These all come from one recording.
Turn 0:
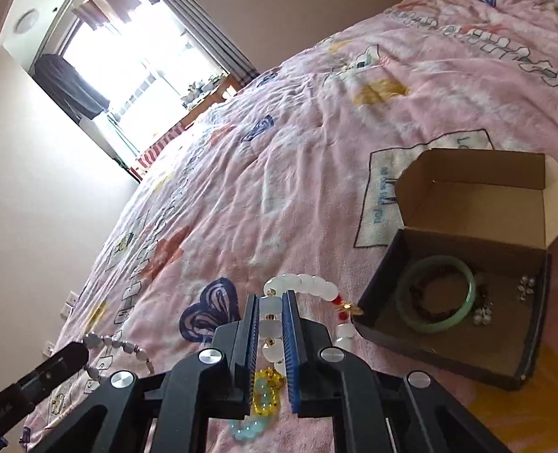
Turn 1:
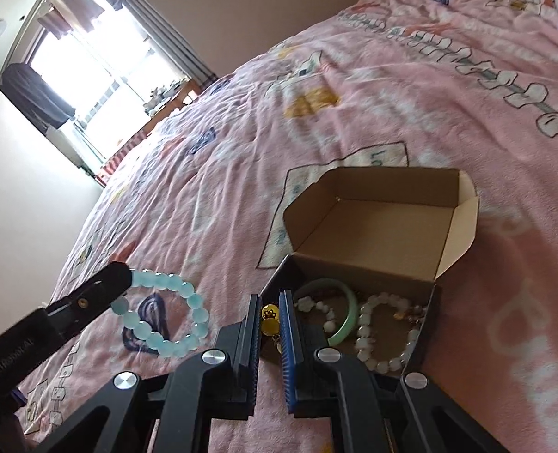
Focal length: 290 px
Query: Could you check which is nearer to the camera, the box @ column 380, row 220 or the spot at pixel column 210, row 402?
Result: It's the spot at pixel column 210, row 402.
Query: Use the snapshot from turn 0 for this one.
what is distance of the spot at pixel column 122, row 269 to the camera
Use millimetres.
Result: Looks like 704 millimeters.
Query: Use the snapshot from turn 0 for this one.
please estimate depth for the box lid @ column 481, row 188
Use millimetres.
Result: Close to 248 millimeters.
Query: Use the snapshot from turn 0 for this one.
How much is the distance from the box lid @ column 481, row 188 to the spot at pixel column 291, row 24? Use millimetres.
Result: About 1782 millimeters.
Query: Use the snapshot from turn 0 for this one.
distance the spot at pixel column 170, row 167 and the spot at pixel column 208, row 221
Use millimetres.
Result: Roughly 643 millimeters in a straight line.
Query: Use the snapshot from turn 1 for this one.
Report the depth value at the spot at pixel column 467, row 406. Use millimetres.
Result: Roughly 134 millimeters from the viewpoint.
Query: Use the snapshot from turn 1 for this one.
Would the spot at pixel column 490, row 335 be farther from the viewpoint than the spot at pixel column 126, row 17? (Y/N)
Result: N
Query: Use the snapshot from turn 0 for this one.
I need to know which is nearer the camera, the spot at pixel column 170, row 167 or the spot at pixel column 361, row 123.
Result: The spot at pixel column 361, row 123 is nearer.
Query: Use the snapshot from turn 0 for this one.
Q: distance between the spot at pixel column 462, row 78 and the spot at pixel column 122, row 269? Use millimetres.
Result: About 910 millimeters, straight-line.
